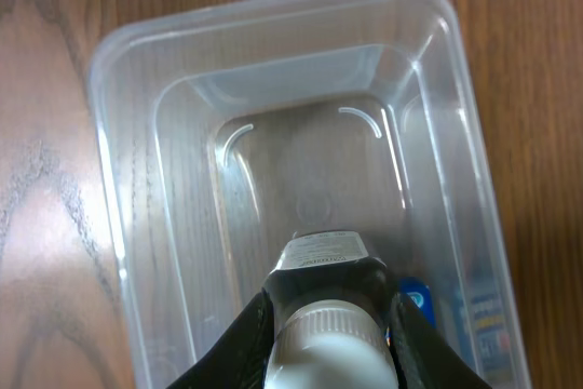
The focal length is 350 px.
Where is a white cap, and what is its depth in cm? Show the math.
Pixel: (330, 352)
Endpoints: (274, 344), (385, 344)
Size in the image = 385 − 274 = 111 px
True size ≈ 2.5 cm
Depth = focal length × true size ÷ size in the image = 350 × 2.5 ÷ 111 = 7.9 cm
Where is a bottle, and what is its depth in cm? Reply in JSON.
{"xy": [330, 284], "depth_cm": 9.4}
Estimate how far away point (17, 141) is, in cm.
21.5
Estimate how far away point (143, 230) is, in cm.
21.7
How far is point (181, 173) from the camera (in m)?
0.22
